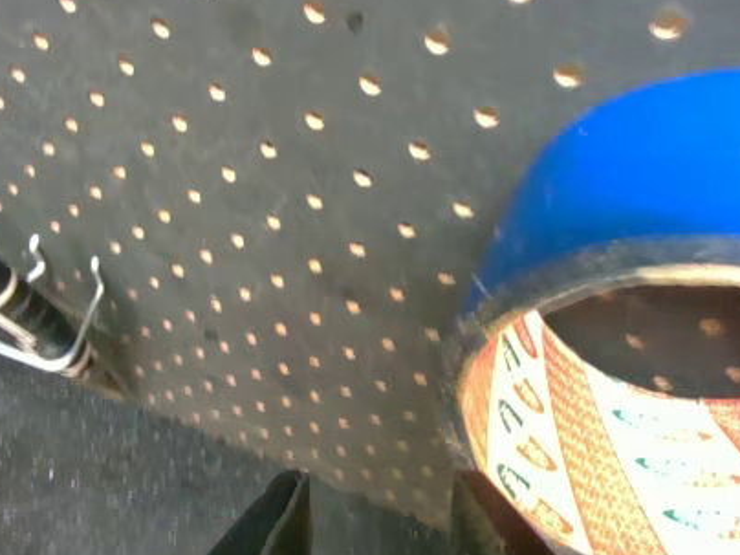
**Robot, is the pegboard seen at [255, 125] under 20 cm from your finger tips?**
Yes.

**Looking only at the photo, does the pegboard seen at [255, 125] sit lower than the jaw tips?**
No.

